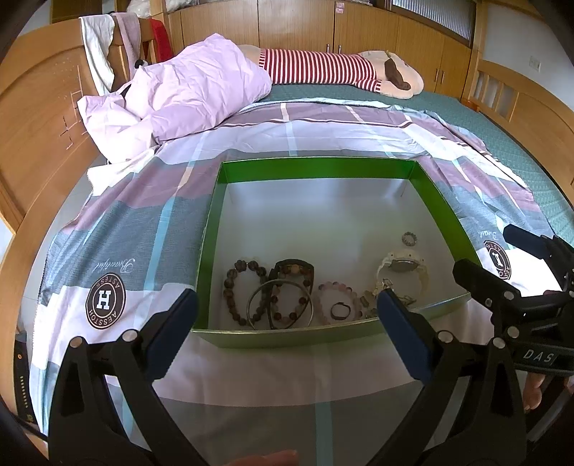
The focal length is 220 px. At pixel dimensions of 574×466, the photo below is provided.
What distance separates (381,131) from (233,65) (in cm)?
45.4

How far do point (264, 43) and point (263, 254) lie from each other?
3.565 feet

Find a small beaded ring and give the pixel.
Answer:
(410,238)

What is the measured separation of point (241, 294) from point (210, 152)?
0.318 metres

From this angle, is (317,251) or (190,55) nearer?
(317,251)

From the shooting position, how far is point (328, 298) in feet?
0.734

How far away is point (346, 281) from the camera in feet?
0.779

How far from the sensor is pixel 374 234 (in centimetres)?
27.9

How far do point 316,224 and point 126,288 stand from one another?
267 mm

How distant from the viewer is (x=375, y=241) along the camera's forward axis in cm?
27.2

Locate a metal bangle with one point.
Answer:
[248, 305]

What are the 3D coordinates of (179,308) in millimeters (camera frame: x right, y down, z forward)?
(-46, 34, 82)

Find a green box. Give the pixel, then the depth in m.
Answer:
(316, 166), 0.276 m

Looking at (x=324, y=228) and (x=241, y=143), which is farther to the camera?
(x=241, y=143)

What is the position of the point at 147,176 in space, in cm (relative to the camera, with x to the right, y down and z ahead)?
(-26.2, -9.7, 34.8)

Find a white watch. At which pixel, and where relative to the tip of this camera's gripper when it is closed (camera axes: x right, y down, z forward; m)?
(401, 267), offset (0.130, 0.010, 0.093)

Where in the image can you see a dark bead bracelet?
(229, 286)

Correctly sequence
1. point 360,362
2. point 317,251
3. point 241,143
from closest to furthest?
point 360,362 < point 317,251 < point 241,143

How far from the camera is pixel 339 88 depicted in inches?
30.35

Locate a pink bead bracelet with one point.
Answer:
[337, 285]

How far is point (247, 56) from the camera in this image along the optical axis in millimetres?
680

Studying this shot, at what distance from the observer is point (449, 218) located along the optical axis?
0.706 ft

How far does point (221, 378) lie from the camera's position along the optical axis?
167mm
